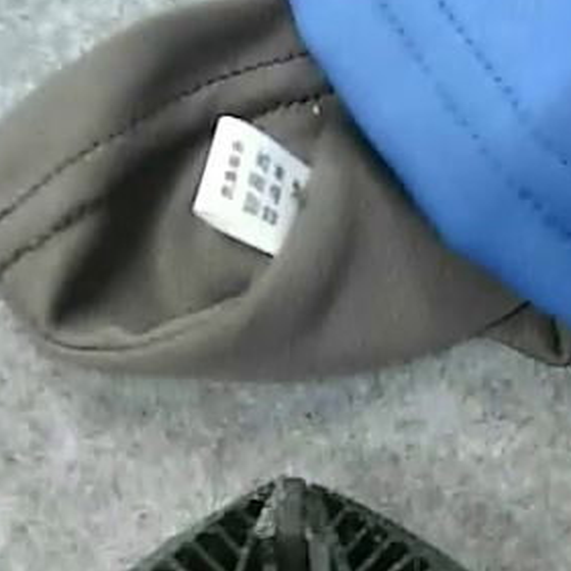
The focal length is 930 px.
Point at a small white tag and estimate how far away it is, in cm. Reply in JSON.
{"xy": [251, 188], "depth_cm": 12.0}
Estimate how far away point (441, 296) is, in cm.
13.3
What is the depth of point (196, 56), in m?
0.138
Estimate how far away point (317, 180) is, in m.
0.125
